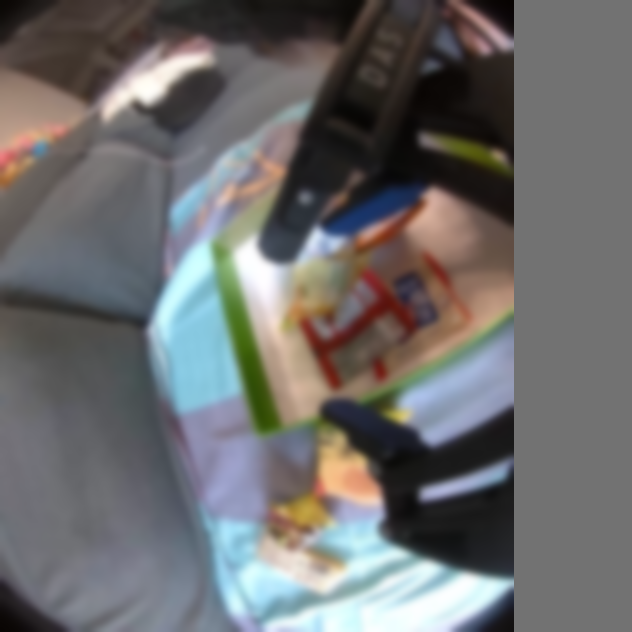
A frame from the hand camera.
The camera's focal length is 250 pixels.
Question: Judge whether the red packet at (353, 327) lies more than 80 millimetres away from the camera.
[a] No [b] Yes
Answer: b

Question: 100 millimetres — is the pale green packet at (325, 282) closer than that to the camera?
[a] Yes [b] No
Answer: b

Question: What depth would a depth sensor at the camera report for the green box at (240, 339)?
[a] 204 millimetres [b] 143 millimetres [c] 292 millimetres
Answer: a

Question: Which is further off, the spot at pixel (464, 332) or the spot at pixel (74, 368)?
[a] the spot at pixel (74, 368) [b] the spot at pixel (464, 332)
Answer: a

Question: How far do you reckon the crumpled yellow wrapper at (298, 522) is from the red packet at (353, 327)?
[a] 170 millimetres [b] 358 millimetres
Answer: a

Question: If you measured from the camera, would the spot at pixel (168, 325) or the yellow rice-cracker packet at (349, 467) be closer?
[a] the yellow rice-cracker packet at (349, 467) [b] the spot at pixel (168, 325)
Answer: a

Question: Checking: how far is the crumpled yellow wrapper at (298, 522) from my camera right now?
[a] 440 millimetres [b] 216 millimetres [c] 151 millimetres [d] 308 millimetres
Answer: c

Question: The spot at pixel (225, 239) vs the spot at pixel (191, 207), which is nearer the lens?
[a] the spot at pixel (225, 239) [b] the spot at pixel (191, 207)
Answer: a

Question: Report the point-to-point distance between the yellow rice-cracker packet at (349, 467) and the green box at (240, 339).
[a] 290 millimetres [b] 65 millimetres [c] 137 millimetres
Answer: c

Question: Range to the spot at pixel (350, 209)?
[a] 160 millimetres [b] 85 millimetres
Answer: b

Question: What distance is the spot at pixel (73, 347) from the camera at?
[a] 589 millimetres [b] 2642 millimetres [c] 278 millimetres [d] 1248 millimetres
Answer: c

